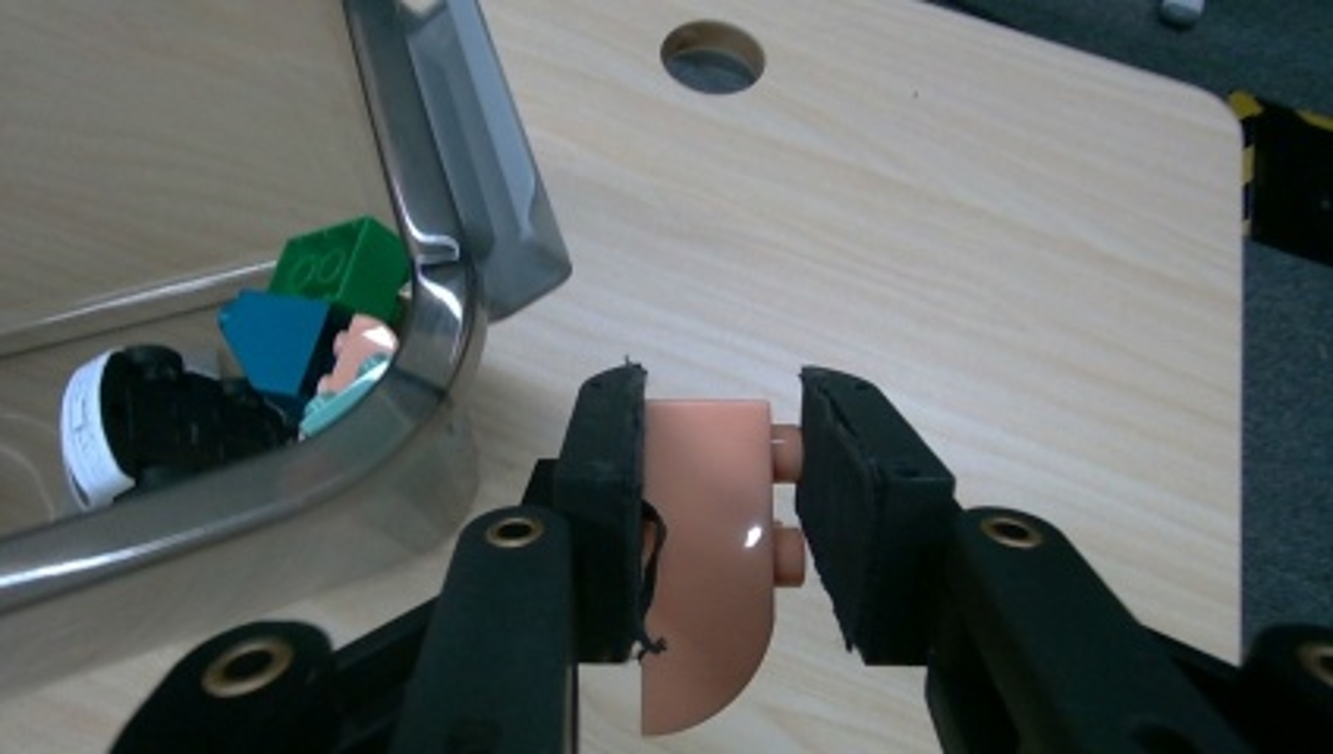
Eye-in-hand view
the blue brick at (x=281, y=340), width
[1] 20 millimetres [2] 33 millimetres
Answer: [2] 33 millimetres
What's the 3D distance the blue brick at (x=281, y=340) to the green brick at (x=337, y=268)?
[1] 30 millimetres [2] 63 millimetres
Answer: [1] 30 millimetres
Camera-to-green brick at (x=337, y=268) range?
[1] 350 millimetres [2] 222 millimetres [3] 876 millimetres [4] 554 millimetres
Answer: [2] 222 millimetres
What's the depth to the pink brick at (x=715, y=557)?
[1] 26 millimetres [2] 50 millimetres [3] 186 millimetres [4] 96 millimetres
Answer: [4] 96 millimetres
